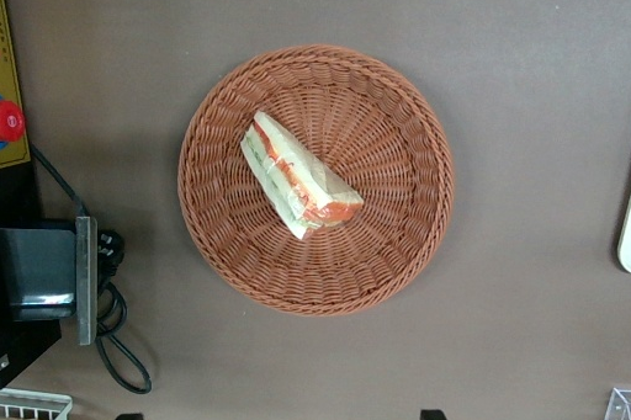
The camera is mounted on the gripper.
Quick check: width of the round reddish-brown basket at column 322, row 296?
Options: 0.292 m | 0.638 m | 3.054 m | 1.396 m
0.292 m

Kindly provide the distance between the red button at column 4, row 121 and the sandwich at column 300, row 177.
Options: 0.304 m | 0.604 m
0.304 m

